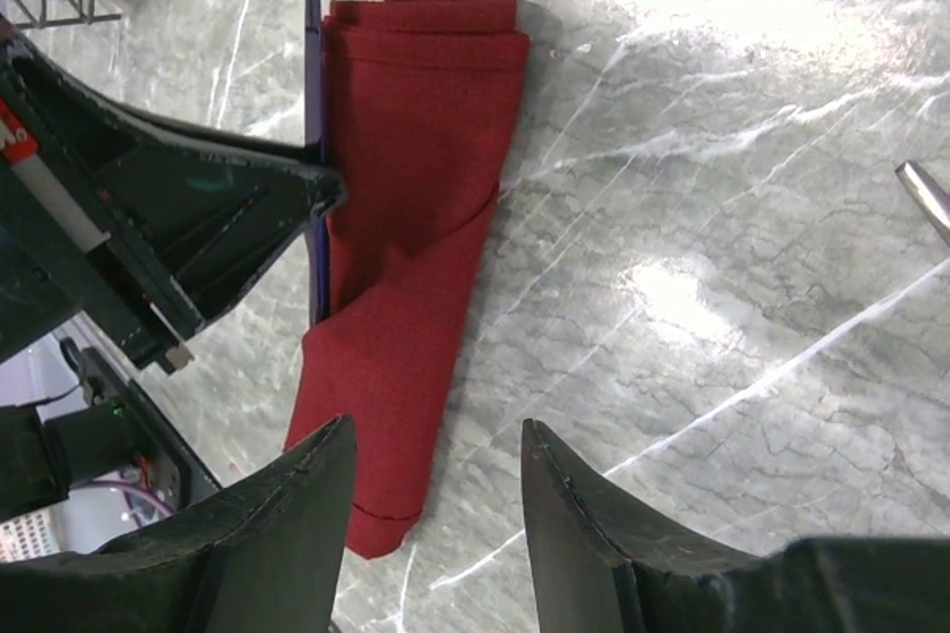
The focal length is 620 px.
The red cloth located at (425, 62) is located 13.4 cm from the end effector's fingertips.
